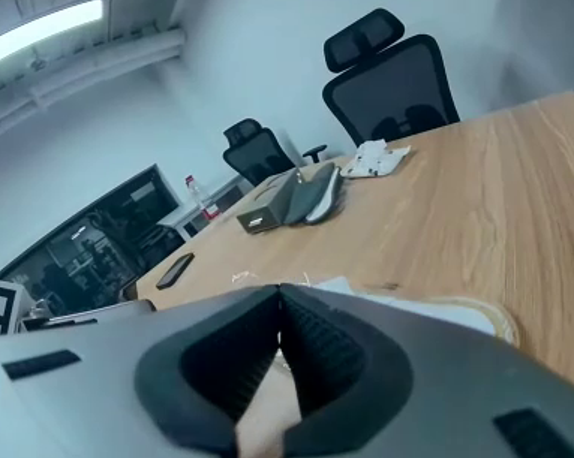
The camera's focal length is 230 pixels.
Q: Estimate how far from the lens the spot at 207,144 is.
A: around 271 centimeters
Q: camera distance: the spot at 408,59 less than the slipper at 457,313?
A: no
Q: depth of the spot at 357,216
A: around 42 centimeters
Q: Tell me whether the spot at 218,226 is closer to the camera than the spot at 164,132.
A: yes
